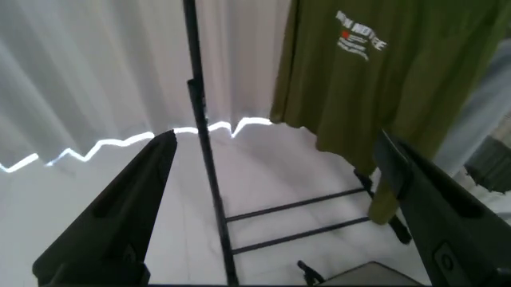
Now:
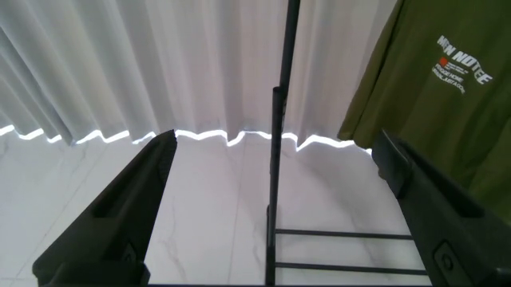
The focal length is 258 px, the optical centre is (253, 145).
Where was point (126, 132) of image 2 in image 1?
[34, 156]
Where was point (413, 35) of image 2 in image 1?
[315, 11]
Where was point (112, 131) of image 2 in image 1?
[15, 157]
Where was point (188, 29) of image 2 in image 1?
[83, 26]
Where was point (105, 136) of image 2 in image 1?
[7, 165]
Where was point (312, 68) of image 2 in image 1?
[230, 53]
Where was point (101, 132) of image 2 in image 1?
[1, 162]
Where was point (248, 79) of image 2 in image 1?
[167, 72]
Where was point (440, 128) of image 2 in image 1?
[352, 95]
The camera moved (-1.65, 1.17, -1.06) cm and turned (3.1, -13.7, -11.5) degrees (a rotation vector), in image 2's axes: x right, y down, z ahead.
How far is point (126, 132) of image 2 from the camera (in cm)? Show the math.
In image 1: (34, 156)
Lens distortion: small
With the camera's turn undone = (34, 156) rotated by (-3.1, 13.7, 11.5) degrees = (124, 135)
Shift in y = 135 - 132 = 3 px, too small to triangulate
Depth ~ 152.8 cm
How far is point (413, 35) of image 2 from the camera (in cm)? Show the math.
In image 1: (315, 11)
Lens distortion: small
With the camera's turn undone = (315, 11) rotated by (-3.1, 13.7, 11.5) degrees = (410, 38)
Shift in x = 410 - 413 = -3 px, too small to triangulate
Depth ~ 53.9 cm
